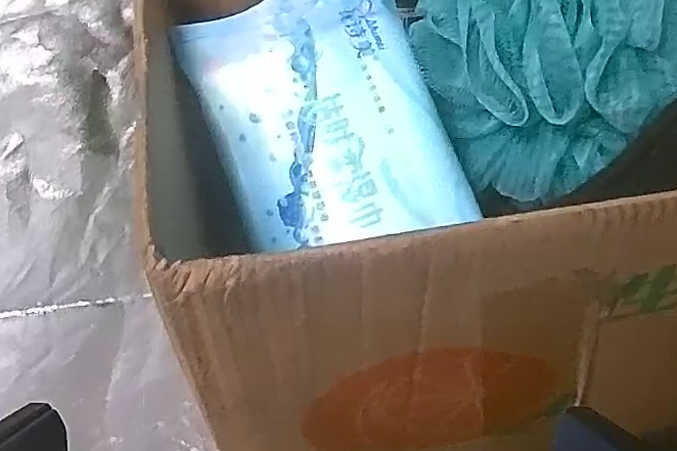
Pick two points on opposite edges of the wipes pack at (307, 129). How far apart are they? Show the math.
Real span: about 7.0 cm
Endpoints: (219, 163), (424, 85)
Span in the image = sqrt((424 - 219)^2 + (163 - 85)^2) = 219 px
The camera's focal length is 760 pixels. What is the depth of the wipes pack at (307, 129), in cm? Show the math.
Distance = focal length * real span / span in the image = 760 * 7.0 / 219 = 24.3 cm
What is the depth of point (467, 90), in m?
0.235
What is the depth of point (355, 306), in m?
0.176
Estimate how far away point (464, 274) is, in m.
0.173
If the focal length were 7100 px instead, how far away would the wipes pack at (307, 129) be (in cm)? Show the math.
Distance = focal length * real span / span in the image = 7100 * 7.0 / 219 = 226.9 cm
